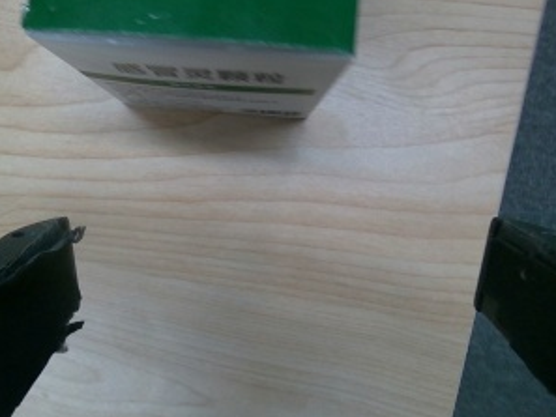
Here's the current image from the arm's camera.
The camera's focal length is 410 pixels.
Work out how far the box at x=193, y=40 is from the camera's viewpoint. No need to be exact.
9 cm
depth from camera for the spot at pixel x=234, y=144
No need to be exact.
16 cm
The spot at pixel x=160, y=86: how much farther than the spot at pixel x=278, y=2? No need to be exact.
4 cm
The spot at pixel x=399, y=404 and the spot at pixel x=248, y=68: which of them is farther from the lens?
the spot at pixel x=399, y=404
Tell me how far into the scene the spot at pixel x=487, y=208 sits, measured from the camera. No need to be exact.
17 cm
